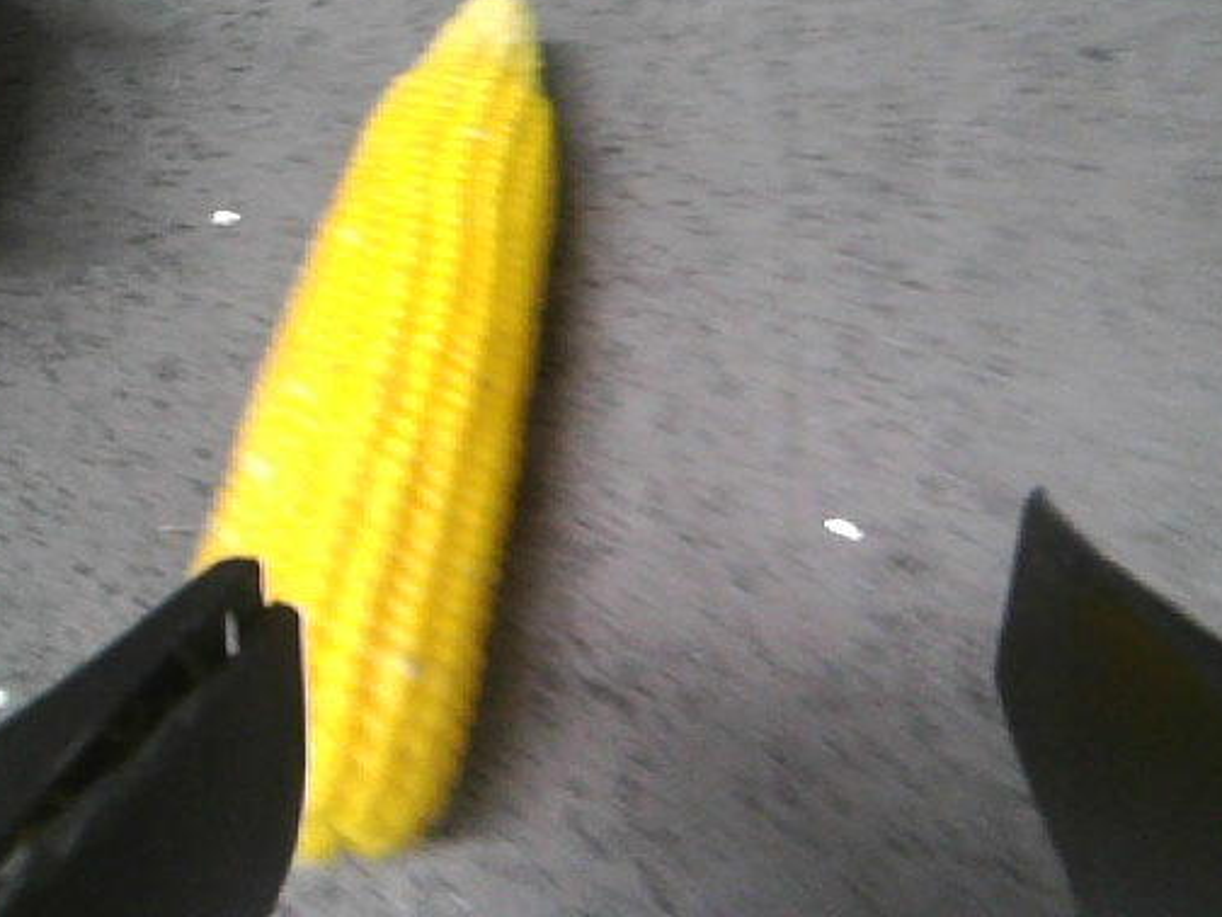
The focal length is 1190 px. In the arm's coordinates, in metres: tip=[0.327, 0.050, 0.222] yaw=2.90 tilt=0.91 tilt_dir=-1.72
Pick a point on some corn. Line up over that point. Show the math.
Corn: pixel (367, 491)
Where the gripper would land: (732, 816)
Offset right in the picture ≈ -0.056 m
Offset up in the picture ≈ 0.046 m
Picture right, in the arm's axes = (cos(yaw), sin(yaw)) = (cos(2.90), sin(2.90)) = (-0.971, 0.239)
Picture up, in the arm's axes = (-sin(yaw), cos(yaw)) = (-0.239, -0.971)
Move = offset right × picture right + offset up × picture up = -0.056 × (-0.971, 0.239) + 0.046 × (-0.239, -0.971) = (0.043, -0.058) m
New position = tip + move = (0.327, 0.050) + (0.043, -0.058) = (0.370, -0.008) m
Length of the move = √(0.043² + (-0.058)²) = 0.072 m
Already lined up (within 0.02 m)? 0.072 ≥ 0.02, so no
